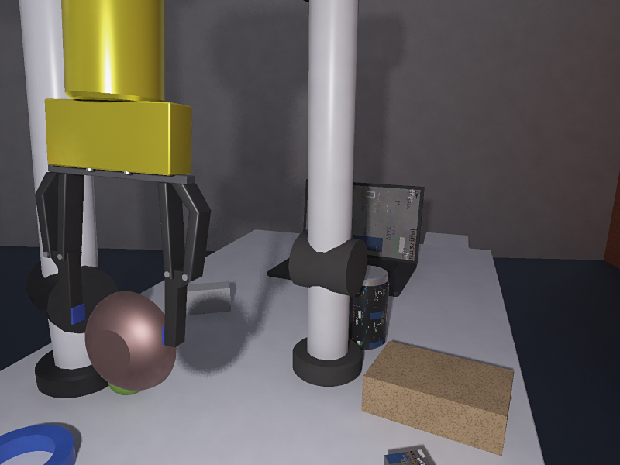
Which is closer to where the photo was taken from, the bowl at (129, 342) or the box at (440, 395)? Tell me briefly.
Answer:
The bowl, it seems.
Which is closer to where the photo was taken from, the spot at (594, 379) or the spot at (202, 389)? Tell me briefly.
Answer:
The spot at (202, 389), it seems.
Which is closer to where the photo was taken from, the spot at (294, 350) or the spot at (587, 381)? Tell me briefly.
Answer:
The spot at (294, 350), it seems.
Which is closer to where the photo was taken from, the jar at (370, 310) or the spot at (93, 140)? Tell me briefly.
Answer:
The spot at (93, 140), it seems.
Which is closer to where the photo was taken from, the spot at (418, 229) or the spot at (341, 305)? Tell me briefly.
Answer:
The spot at (341, 305), it seems.
